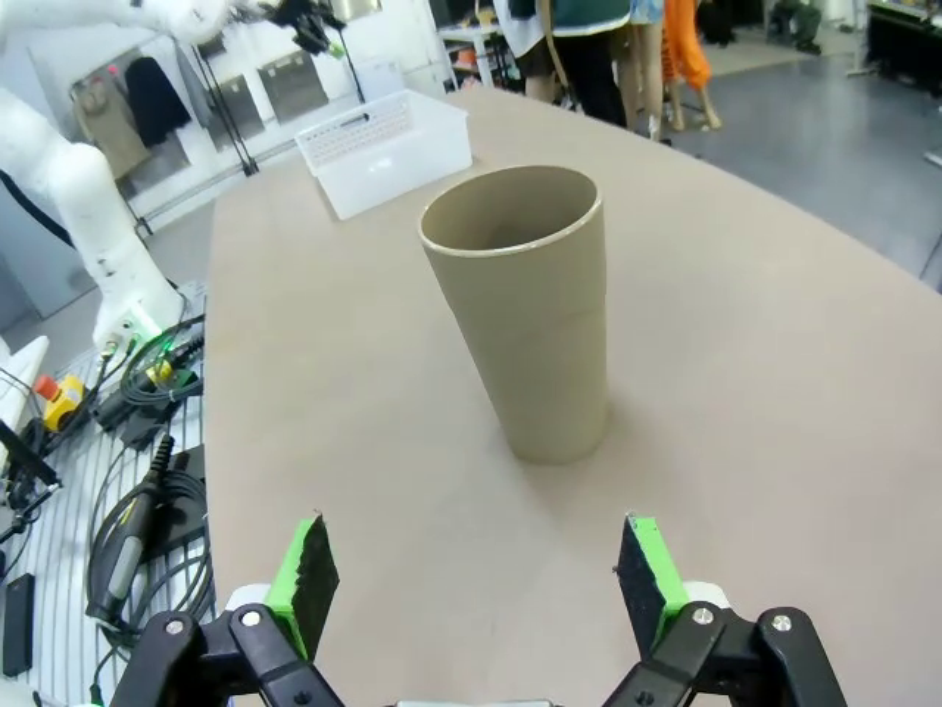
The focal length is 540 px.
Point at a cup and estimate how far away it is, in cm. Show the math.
Position in the image: (548, 364)
Edge pixels: (457, 320), (603, 310)
Size in pixels = sqrt((603 - 457)^2 + (320 - 310)^2) = 146 px
True size ≈ 6.9 cm
Distance from the camera = focal length * true size / size in pixels = 540 * 6.9 / 146 = 25.5 cm
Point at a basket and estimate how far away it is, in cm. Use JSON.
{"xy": [398, 143], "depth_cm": 60.8}
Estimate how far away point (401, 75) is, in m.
3.414
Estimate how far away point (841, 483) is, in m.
0.255
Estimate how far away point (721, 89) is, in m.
3.007
